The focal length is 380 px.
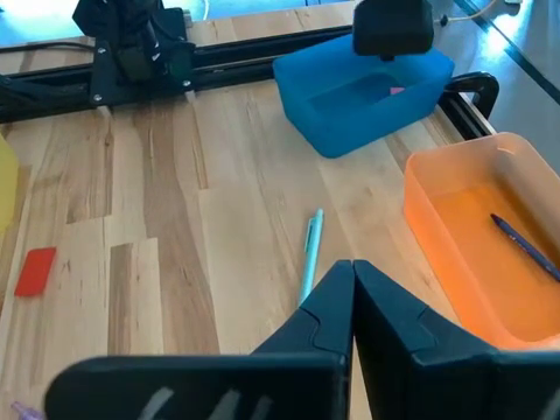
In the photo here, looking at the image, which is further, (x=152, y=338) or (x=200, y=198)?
(x=200, y=198)

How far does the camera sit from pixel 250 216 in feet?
1.299

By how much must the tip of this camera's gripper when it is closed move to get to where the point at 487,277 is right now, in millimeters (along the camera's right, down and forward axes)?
(172, 44, 227)

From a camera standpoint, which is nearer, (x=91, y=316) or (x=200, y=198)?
(x=91, y=316)

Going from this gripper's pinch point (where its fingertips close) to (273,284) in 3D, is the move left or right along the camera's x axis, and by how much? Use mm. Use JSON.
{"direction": "left", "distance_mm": 27}

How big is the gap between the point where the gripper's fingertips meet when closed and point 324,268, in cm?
25.0

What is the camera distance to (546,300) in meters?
0.313

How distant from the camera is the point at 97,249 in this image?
38.5 cm

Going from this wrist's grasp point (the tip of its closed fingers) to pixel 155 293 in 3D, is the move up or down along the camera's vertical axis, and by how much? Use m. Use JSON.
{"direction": "down", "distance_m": 0.056}

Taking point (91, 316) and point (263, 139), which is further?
point (263, 139)

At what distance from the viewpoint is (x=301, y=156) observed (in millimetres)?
442

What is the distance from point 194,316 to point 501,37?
8.302ft

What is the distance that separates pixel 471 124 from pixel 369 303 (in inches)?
17.34

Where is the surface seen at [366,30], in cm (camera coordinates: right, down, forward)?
(7.3, -14.9, 30.7)

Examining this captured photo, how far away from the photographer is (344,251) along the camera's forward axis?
36.3 centimetres

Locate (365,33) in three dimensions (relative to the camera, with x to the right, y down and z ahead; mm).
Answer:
(72, -147, 307)

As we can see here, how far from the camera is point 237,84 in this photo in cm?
53.0

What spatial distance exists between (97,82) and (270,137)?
23.0 cm

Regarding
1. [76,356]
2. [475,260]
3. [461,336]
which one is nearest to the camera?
[461,336]

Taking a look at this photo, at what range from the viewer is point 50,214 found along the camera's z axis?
416 mm

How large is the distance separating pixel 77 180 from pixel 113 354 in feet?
0.693

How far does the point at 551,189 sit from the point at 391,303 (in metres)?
0.341

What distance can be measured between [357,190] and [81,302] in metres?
0.284

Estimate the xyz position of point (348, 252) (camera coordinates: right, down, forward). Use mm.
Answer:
(67, 41, 362)

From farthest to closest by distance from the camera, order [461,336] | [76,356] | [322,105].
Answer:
[322,105] > [76,356] > [461,336]

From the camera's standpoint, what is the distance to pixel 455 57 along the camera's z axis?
202.2 centimetres

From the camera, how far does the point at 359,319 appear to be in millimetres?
87
